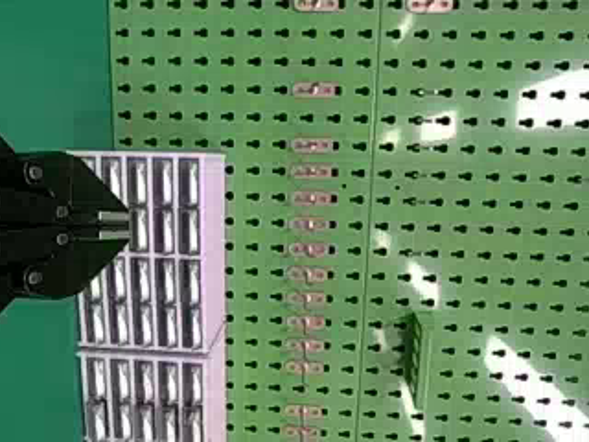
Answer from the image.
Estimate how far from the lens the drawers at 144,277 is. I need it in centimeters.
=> It's 63.6 centimeters away.
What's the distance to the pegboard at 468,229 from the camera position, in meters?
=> The pegboard at 468,229 sits about 0.757 meters away.
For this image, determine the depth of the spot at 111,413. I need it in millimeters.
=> Depth: 667 millimeters.
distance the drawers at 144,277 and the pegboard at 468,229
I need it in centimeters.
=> They're about 58.9 centimeters apart.
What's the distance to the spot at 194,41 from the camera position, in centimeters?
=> Approximately 72.5 centimeters.
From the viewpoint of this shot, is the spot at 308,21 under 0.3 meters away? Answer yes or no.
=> No
